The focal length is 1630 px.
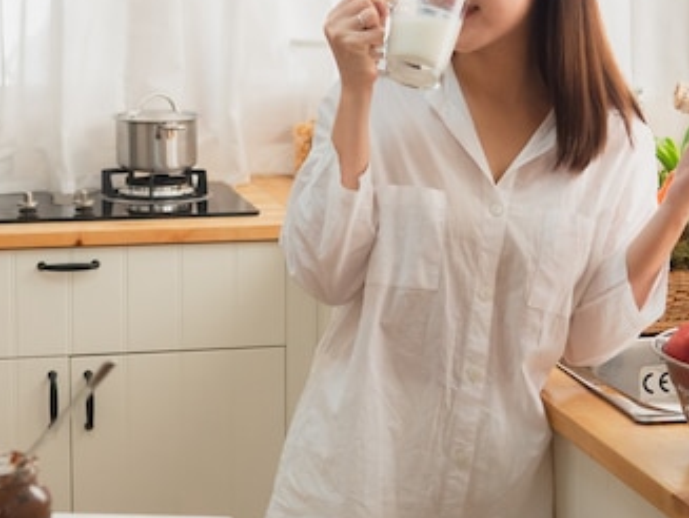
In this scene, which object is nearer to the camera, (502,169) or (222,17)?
(502,169)

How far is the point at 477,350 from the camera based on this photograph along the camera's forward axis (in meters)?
2.14

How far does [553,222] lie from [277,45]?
1678mm

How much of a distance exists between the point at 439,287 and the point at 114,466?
48.7 inches

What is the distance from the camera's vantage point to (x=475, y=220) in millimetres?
2134

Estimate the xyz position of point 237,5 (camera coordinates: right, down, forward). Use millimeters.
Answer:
(-243, -575, 3659)

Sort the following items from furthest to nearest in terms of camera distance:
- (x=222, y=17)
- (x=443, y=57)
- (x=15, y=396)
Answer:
(x=222, y=17) > (x=15, y=396) > (x=443, y=57)

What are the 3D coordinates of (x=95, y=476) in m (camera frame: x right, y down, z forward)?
(-0.48, 0.42, 3.16)

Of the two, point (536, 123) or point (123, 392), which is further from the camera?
point (123, 392)

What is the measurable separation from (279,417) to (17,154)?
2.89 ft

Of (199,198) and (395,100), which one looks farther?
(199,198)

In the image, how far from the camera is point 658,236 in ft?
7.02

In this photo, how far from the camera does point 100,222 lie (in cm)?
317

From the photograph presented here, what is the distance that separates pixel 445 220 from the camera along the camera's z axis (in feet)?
6.98

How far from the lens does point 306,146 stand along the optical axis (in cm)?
364

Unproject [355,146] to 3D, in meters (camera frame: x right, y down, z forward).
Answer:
(0.01, -0.14, 2.02)

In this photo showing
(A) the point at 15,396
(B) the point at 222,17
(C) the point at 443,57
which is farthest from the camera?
(B) the point at 222,17

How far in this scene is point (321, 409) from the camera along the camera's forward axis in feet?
7.17

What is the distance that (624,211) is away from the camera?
2223mm

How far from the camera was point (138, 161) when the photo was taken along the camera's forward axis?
339 centimetres

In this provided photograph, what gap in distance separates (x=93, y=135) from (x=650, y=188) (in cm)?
168

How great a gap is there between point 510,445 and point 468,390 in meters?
0.10

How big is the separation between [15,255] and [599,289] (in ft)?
4.27
